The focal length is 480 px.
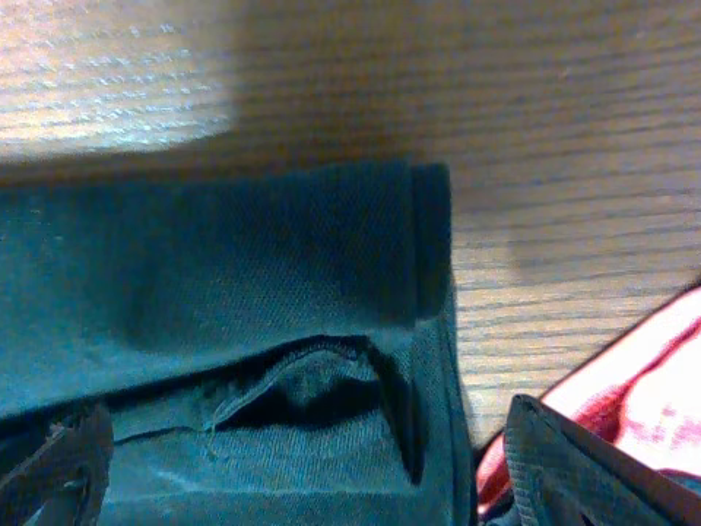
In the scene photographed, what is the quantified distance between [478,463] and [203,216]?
11.0 centimetres

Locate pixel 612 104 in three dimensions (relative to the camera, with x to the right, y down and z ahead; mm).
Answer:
(59, -36, 112)

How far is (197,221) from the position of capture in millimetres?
109

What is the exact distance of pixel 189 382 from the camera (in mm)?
127

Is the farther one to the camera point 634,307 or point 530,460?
point 634,307

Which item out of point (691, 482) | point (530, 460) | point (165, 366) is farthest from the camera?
point (691, 482)

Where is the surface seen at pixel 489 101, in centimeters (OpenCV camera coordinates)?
(3.1, -3.7, 11.1)

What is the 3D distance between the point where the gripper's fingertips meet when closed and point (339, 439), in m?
0.038

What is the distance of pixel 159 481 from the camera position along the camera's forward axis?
0.446 feet

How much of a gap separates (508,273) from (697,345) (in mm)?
53

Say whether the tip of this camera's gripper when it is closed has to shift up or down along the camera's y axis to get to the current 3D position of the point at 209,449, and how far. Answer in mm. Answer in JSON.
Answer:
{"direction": "down", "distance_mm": 18}

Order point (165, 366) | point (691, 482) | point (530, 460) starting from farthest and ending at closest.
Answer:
point (691, 482)
point (165, 366)
point (530, 460)

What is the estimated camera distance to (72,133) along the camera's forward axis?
0.362ft

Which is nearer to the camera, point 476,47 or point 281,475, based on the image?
point 476,47

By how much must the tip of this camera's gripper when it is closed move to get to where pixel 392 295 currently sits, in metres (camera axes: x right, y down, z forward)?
(0.019, -0.027, 0.015)

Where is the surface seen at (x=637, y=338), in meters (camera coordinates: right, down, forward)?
(0.076, 0.020, 0.133)

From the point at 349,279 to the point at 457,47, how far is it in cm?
5.7

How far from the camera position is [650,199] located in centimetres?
12.0

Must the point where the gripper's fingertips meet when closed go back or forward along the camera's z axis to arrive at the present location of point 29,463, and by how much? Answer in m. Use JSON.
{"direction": "back", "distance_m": 0.028}

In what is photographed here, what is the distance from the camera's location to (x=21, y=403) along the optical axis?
12.9 centimetres

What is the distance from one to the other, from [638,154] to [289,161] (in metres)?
0.082

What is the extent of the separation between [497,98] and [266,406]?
97mm

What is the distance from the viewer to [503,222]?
0.122m

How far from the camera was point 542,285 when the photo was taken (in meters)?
0.128

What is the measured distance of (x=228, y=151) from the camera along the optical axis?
113 mm

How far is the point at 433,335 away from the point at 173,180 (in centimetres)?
7.8

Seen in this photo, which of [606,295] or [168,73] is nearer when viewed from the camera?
[168,73]
